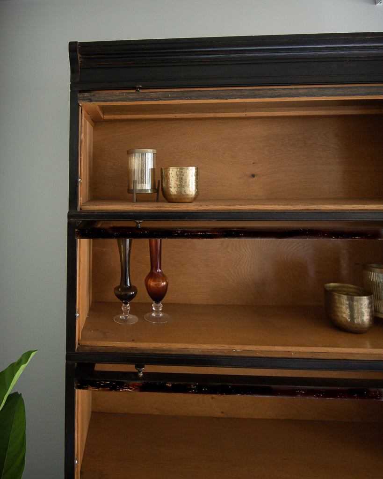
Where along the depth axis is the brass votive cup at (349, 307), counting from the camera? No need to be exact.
It's about 32 inches away.
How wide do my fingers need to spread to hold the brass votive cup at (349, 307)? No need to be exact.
roughly 4 inches
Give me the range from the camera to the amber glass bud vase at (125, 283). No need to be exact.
Its depth is about 34 inches.
